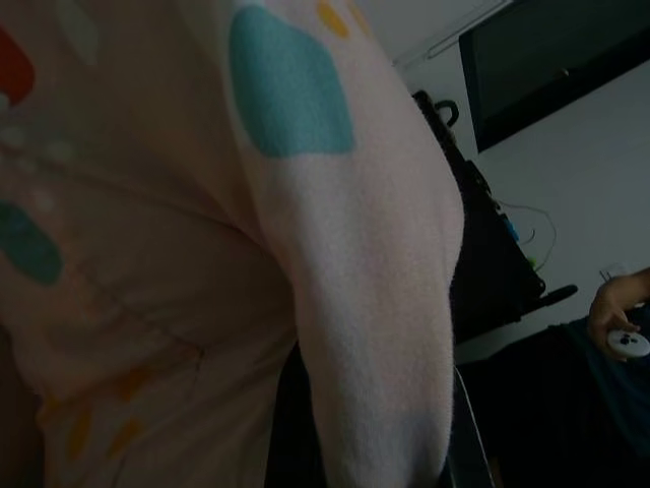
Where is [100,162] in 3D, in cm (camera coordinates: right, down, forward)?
(-5.8, -2.1, 10.5)

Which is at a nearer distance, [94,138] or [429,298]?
[429,298]

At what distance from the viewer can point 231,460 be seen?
3.66 inches

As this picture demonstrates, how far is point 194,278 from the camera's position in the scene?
101 millimetres

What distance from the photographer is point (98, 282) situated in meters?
0.106

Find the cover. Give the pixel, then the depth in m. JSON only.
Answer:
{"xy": [377, 334], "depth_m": 0.057}

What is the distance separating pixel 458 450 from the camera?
6.0 centimetres

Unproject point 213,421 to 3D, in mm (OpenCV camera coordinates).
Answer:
(-27, 42, 98)

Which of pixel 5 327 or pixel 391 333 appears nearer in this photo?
pixel 391 333

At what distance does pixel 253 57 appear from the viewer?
0.061m

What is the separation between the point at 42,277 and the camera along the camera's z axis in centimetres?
11.0

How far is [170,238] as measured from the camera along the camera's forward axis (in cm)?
10.1

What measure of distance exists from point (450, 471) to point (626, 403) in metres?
1.043

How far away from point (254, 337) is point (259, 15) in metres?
0.071

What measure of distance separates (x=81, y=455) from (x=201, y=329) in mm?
50

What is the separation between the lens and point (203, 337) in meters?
0.106

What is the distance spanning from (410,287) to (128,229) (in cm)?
7.7

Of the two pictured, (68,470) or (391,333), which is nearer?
(391,333)
